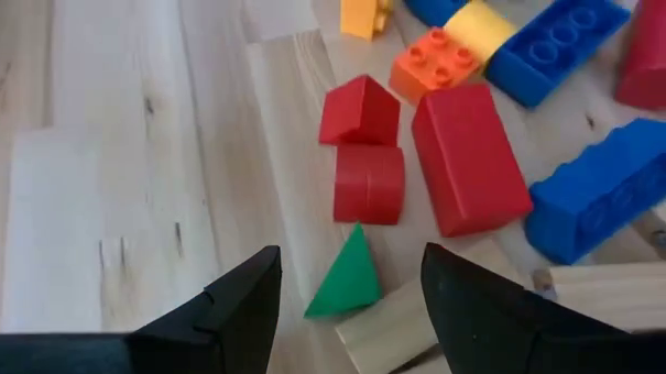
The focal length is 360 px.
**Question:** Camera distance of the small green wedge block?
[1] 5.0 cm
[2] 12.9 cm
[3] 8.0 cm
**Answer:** 2

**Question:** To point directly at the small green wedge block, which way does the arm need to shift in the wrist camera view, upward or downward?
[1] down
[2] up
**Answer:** 1

